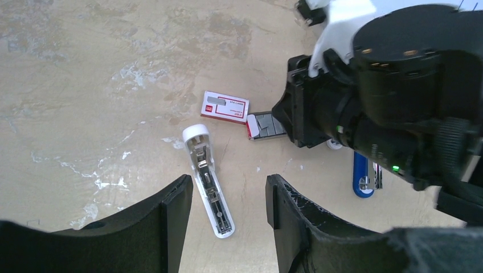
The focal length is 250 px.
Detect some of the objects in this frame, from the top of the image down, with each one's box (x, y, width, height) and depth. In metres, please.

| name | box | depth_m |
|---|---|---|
| red white box | [201, 90, 48, 35] | 0.363 |
| white bottle opener | [183, 124, 52, 114] | 0.260 |

